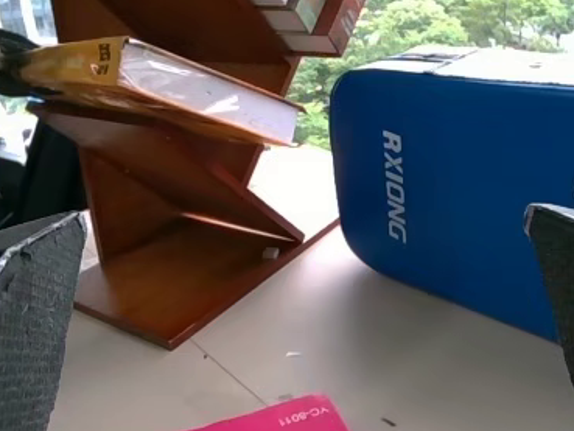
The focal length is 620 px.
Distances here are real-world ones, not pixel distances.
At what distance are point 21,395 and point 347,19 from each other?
0.42 metres

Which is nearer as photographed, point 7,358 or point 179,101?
point 7,358

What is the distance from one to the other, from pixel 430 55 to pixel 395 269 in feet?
0.56

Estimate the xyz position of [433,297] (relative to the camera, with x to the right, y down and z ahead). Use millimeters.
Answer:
(110, 61, 476)

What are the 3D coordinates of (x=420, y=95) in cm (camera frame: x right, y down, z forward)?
(9.2, -8.3, 42.1)

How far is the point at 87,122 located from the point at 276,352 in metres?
0.21

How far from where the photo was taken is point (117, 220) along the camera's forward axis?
0.59m

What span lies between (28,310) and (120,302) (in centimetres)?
43.2

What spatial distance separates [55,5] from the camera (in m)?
0.51

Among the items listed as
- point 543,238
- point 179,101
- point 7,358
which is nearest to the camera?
point 7,358

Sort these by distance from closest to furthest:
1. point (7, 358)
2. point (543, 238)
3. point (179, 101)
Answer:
point (7, 358)
point (543, 238)
point (179, 101)

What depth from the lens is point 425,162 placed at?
0.44m

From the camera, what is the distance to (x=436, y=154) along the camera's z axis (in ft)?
1.41

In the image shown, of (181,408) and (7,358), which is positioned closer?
(7,358)

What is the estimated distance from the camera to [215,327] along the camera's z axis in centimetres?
45.8

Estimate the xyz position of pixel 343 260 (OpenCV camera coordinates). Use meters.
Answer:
(0.047, 0.038, 0.537)

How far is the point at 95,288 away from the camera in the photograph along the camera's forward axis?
52.3cm

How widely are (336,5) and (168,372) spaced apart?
0.28 m

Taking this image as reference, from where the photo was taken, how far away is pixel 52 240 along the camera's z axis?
8.8 centimetres

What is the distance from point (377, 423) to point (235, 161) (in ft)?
0.81

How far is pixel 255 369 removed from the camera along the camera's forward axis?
409 mm

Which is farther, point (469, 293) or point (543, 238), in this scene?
point (469, 293)

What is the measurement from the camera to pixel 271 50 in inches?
19.56
